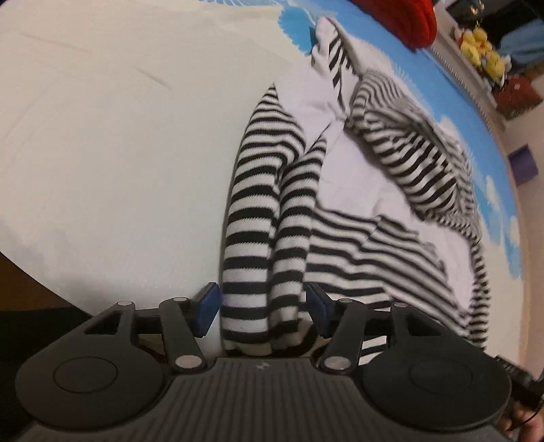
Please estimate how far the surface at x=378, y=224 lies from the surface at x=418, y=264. Looks like 77 millimeters.
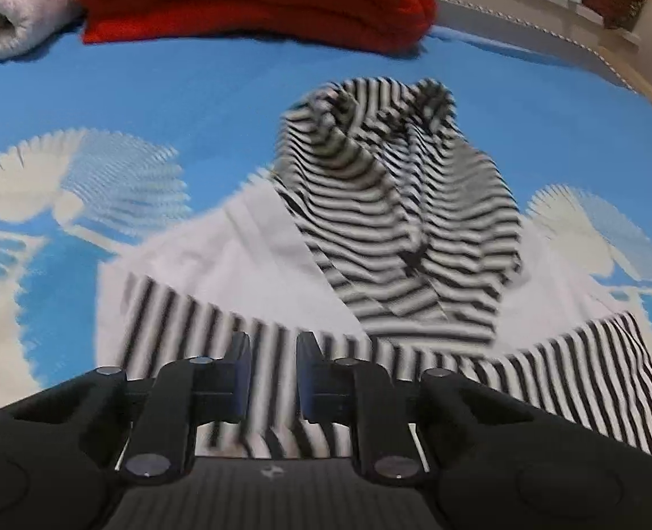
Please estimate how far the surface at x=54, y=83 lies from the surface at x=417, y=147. Looks like 469 millimeters.
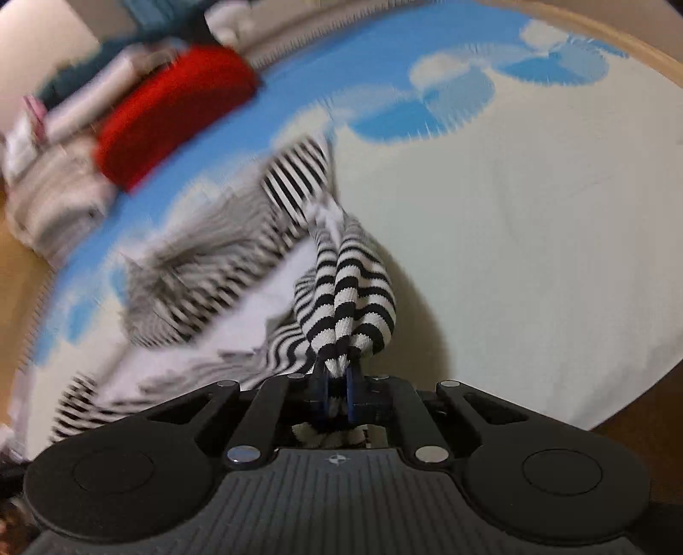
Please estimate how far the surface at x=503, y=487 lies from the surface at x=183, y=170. Looks like 886 millimeters.
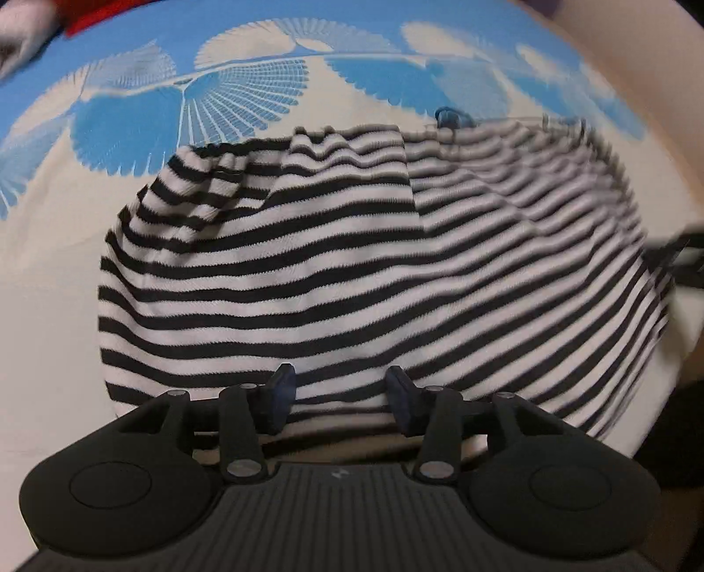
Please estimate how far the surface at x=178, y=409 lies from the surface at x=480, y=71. Looks like 504 millimeters.
